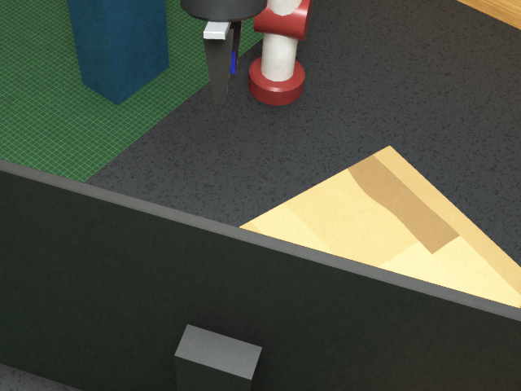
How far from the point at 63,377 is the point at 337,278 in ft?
1.211

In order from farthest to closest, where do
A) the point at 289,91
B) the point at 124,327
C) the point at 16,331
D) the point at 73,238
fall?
the point at 289,91 > the point at 16,331 > the point at 124,327 > the point at 73,238

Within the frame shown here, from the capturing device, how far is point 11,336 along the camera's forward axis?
2.015ft

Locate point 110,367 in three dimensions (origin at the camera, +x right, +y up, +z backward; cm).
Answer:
(-12.9, -14.8, -59.9)

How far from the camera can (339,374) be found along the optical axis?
1.574 ft

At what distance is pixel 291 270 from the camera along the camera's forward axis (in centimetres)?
40.0

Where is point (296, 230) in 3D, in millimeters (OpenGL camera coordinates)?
(46, -44, -890)

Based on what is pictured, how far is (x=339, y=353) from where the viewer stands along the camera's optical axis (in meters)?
0.457

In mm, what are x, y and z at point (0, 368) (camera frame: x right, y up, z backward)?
(-281, -187, -752)

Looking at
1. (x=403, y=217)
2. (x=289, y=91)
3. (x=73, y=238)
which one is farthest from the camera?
(x=289, y=91)

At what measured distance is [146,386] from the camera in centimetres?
60.7

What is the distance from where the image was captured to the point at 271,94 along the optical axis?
100.8 cm

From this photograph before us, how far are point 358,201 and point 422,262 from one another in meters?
0.118

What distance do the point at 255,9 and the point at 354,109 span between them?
19.36 inches

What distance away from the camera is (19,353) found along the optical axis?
2.098 feet

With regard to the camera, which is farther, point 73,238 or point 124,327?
point 124,327

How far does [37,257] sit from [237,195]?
45.6cm

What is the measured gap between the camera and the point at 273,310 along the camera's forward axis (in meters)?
0.441

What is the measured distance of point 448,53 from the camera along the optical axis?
1128 mm

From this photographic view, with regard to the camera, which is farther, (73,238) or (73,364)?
(73,364)

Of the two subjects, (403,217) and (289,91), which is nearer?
(403,217)

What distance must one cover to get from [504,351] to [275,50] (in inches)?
25.59
